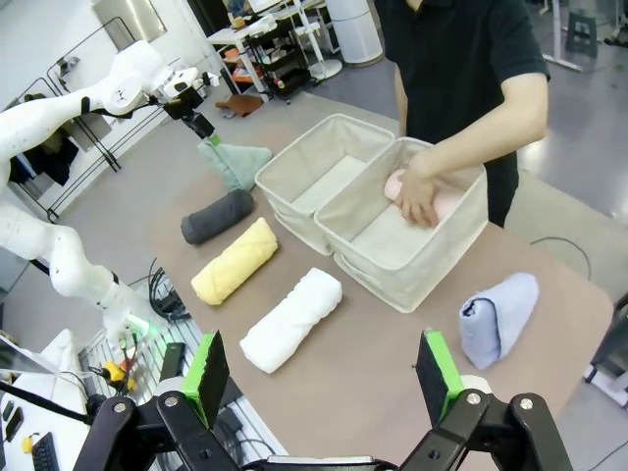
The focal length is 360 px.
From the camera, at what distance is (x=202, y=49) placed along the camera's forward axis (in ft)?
12.770

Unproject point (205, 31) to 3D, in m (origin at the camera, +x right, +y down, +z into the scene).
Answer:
(-1.308, -2.568, 3.625)

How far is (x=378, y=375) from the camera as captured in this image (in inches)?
23.16

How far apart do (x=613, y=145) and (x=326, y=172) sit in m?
2.087

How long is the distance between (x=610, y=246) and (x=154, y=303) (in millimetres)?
2028

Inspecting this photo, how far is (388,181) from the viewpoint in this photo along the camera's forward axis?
0.753m

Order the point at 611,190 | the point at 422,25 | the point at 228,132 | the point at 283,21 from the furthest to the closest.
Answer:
the point at 228,132 > the point at 283,21 > the point at 611,190 > the point at 422,25

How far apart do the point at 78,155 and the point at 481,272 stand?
4495 mm

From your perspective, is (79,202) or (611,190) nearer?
(611,190)

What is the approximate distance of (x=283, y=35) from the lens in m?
2.858

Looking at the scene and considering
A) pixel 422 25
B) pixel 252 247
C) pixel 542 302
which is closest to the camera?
pixel 542 302

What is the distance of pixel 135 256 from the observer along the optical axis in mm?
2544

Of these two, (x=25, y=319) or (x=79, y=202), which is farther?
(x=79, y=202)

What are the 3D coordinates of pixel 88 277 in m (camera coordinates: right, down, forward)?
(-0.590, 0.084, 0.803)

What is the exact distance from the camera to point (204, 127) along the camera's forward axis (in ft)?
2.643

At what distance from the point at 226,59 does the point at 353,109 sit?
149.1cm

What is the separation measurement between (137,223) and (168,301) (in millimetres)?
2111

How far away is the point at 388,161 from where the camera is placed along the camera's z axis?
2.400 feet

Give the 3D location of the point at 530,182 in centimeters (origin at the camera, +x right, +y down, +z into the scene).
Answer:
(122.2, -35.8, 174.2)

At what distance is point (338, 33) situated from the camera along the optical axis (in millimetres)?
2990

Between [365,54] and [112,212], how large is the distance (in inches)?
113.86

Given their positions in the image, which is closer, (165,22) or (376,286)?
(376,286)

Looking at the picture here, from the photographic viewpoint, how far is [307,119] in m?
2.829
